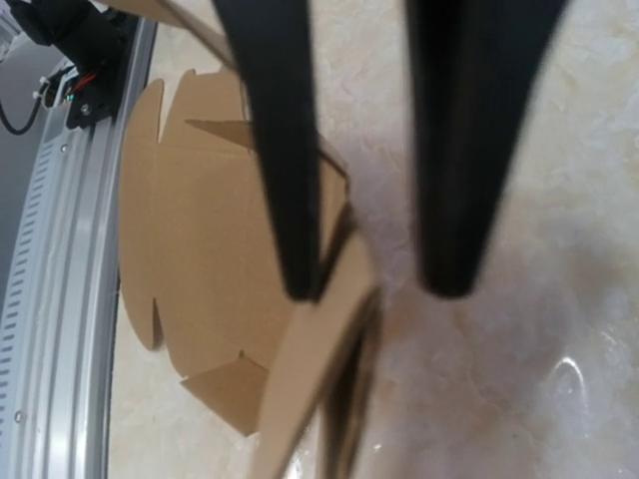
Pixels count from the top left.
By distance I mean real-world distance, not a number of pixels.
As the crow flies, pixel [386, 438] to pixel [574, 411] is 10 centimetres.
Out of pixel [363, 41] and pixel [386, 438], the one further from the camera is pixel [363, 41].
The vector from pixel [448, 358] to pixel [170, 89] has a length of 37 centimetres.
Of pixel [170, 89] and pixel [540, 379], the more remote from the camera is pixel [170, 89].
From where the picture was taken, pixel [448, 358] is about 27 centimetres away.
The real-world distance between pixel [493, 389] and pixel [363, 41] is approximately 29 centimetres.
